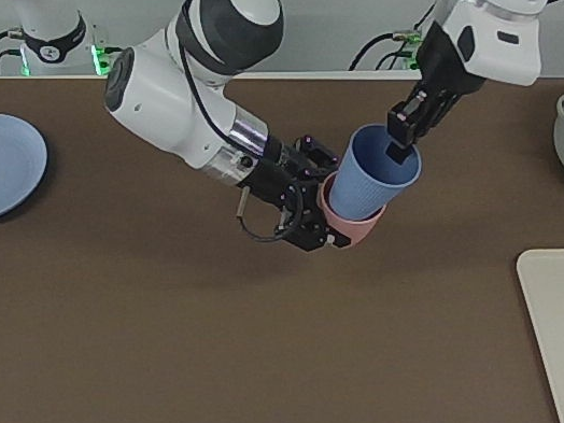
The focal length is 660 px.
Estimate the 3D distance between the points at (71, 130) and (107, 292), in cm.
33.7
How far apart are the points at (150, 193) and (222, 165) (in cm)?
37.9
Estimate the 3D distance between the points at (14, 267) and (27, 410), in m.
0.226
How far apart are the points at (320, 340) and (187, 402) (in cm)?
20.4
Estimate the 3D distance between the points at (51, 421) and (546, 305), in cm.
71.3
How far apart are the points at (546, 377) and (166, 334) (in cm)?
53.0
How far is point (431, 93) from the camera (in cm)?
65.2
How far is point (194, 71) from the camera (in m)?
0.712
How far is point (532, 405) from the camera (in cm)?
88.9
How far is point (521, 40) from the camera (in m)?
0.572
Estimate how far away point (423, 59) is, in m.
0.648
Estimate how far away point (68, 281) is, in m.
0.989
